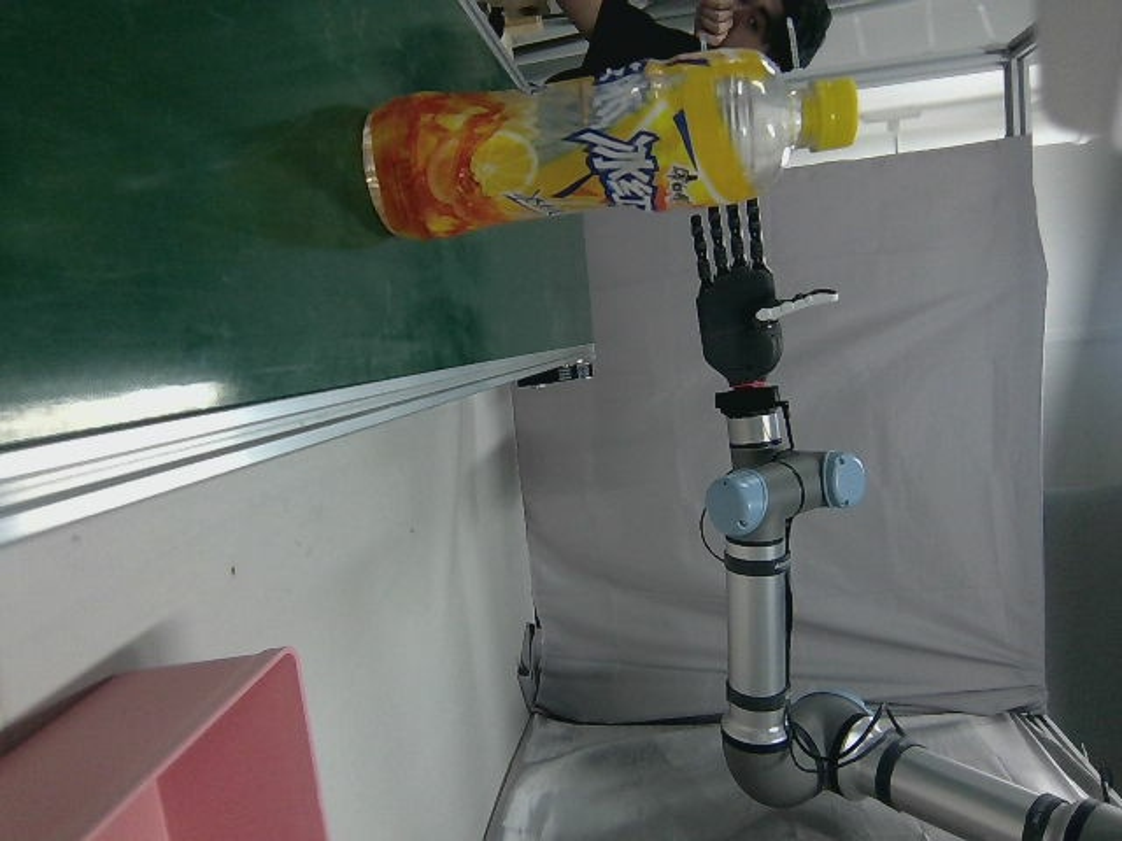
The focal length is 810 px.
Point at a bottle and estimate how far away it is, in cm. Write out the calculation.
Pixel: (695, 130)
Opposite edges: (602, 73), (621, 205)
Apparent span = √((621 - 602)² + (205 - 73)²) = 133 px
Actual span ≈ 5.6 cm
Depth = focal length × actual span / apparent span = 810 × 5.6 / 133 = 34.1 cm
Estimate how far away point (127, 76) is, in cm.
20.2
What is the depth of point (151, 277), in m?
0.207
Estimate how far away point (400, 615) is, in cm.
89.8
